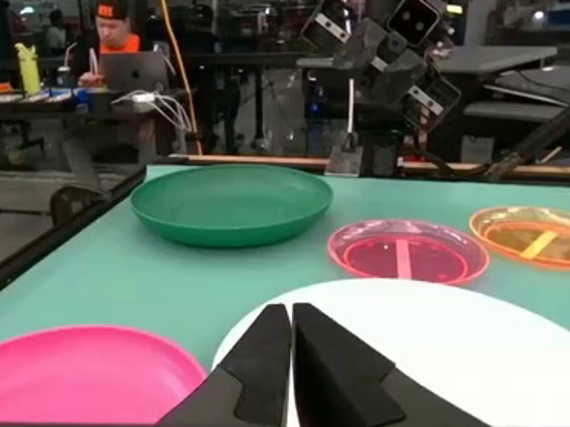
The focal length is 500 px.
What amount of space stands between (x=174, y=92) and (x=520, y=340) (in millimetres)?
2215

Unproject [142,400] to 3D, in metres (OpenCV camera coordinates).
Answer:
(-0.090, 0.118, 0.302)

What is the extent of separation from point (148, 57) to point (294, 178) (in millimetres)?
1835

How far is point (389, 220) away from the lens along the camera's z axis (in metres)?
0.587

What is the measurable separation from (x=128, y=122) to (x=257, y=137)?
158.4cm

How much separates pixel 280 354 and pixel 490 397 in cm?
28.8

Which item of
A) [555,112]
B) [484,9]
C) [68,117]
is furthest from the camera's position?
[68,117]

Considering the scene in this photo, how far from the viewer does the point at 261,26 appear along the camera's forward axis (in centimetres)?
345.9

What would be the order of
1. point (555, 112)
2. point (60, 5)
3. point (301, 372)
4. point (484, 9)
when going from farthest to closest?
point (60, 5) → point (484, 9) → point (555, 112) → point (301, 372)

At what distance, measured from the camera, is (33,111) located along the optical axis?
6.456 ft

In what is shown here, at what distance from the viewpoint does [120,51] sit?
2.485 metres

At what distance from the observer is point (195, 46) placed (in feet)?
11.339

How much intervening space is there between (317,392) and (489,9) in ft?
4.091

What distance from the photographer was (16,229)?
264.0 centimetres

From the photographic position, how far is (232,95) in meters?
3.573

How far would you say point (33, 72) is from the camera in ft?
7.605

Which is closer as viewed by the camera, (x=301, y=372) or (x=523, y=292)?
(x=301, y=372)

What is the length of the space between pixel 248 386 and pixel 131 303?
1.256ft

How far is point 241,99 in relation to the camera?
3.581 metres

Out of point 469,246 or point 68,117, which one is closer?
point 469,246

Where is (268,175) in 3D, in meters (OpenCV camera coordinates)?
(-0.026, -0.053, 0.716)

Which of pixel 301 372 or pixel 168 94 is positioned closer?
pixel 301 372

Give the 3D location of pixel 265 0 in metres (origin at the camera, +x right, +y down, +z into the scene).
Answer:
(-0.145, -1.432, 3.416)
